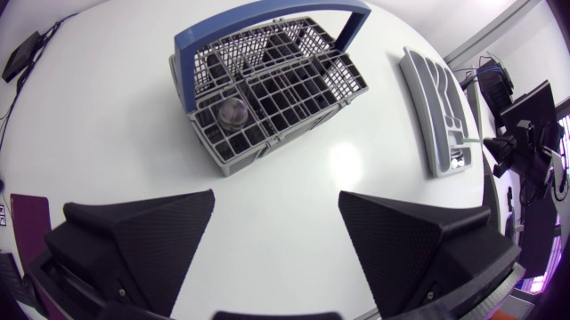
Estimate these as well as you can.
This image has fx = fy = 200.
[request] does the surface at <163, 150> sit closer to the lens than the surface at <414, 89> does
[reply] Yes
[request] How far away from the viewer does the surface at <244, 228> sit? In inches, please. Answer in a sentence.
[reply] From the lens, the surface at <244, 228> is about 10.9 inches away.
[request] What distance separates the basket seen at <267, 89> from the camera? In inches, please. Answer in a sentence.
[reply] The distance between the lens and the basket seen at <267, 89> is 8.9 inches.
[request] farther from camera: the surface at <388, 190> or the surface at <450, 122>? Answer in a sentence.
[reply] Of the surface at <388, 190> and the surface at <450, 122>, the one sitting further away is the surface at <450, 122>.
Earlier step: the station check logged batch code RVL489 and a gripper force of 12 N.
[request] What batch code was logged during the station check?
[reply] RVL489
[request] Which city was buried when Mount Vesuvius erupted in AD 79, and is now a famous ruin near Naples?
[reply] Pompeii was buried by the eruption of Mount Vesuvius in AD 79.
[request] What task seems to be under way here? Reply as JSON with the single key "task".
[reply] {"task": "moving cutlery between a dishwasher basket and a cutlery tray"}
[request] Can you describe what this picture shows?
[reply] A wrist-camera view of a white table with a grey cutlery basket that has a blue handle, a grey divided tray to its right, and two black gripper fingers in the foreground.
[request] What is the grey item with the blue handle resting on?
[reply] It is resting on a white table.
